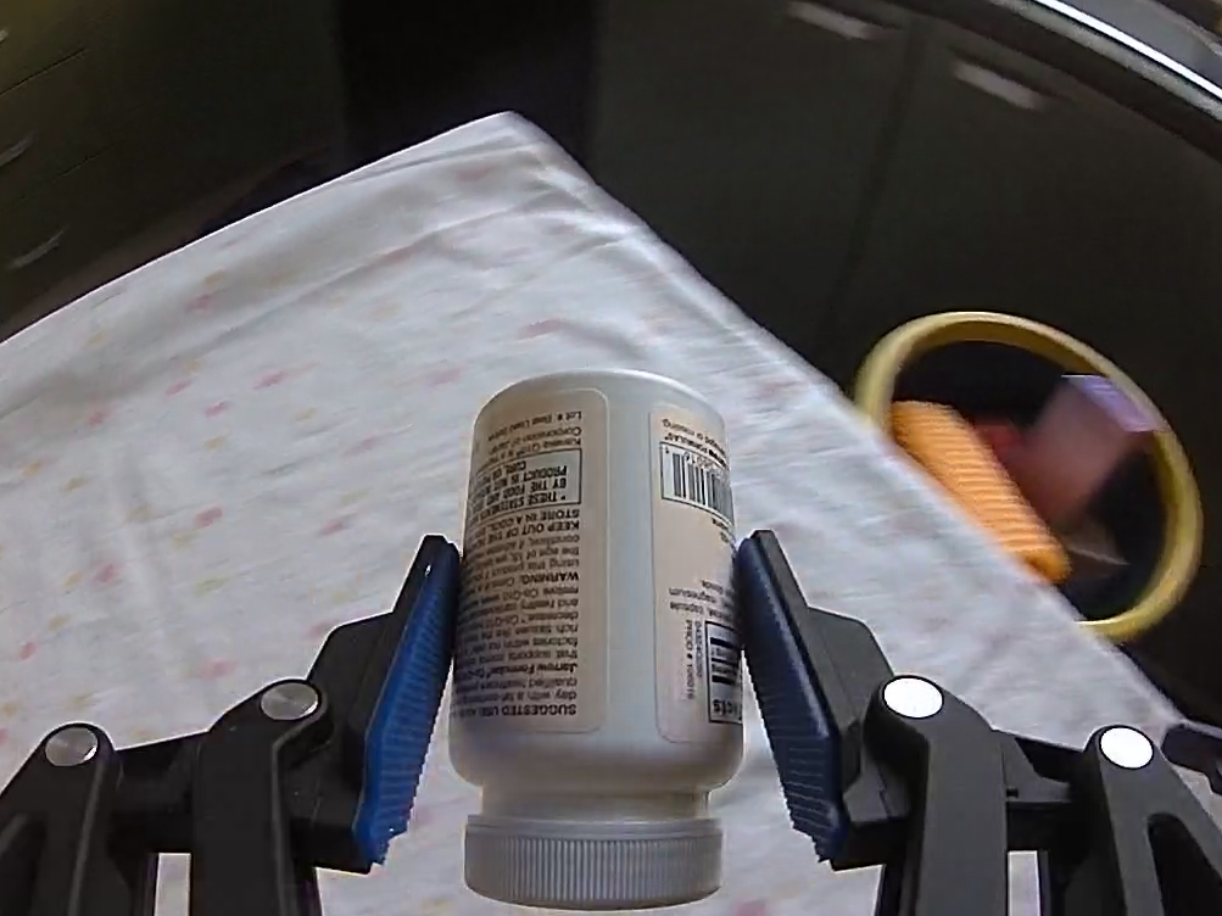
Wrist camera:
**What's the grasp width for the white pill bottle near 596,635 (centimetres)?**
Somewhere near 4.0 cm.

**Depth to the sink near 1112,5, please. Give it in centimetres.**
Looks like 73.2 cm.

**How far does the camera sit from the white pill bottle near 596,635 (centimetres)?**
Depth: 9.6 cm.

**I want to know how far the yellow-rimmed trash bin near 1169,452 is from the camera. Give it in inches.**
I'd estimate 14.6 in.

